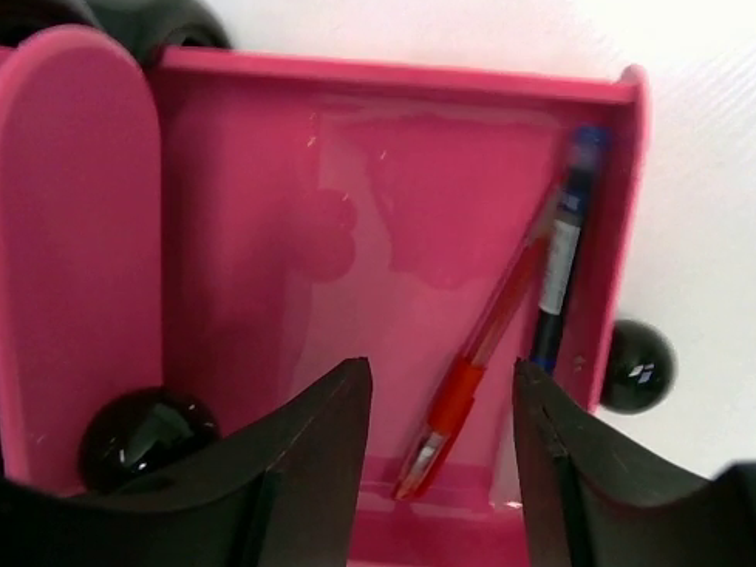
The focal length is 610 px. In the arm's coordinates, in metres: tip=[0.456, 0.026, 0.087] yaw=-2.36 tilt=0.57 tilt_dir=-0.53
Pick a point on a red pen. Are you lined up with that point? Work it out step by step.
Red pen: at (473, 371)
Spot straight below the gripper: (473, 296)
Offset right in the picture ≈ 0.001 m
Offset up in the picture ≈ -0.026 m
Picture right, in the arm's axes = (cos(yaw), sin(yaw)) = (cos(-2.36), sin(-2.36)) = (-0.710, -0.704)
Picture up, in the arm's axes = (-sin(yaw), cos(yaw)) = (0.704, -0.710)
Move = offset right × picture right + offset up × picture up = 0.001 × (-0.710, -0.704) + (-0.026) × (0.704, -0.710) = (-0.019, 0.018) m
Target = tip + move = (0.456, 0.026) + (-0.019, 0.018) = (0.437, 0.044) m
Distance to move = √((-0.019)² + 0.018²) = 0.026 m
Lined up (within 0.02 m)? 0.026 ≥ 0.02, so no
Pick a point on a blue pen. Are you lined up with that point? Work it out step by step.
Blue pen: at (561, 260)
Spot straight below the gripper: (473, 296)
Offset right in the picture ≈ 0.030 m
Offset up in the picture ≈ 0.016 m
Picture right, in the arm's axes = (cos(yaw), sin(yaw)) = (cos(-2.36), sin(-2.36)) = (-0.710, -0.704)
Picture up, in the arm's axes = (-sin(yaw), cos(yaw)) = (0.704, -0.710)
Move = offset right × picture right + offset up × picture up = 0.030 × (-0.710, -0.704) + 0.016 × (0.704, -0.710) = (-0.010, -0.032) m
Target = tip + move = (0.456, 0.026) + (-0.010, -0.032) = (0.446, -0.006) m
Distance to move = √((-0.010)² + (-0.032)²) = 0.034 m
Lined up (within 0.02 m)? 0.034 ≥ 0.02, so no
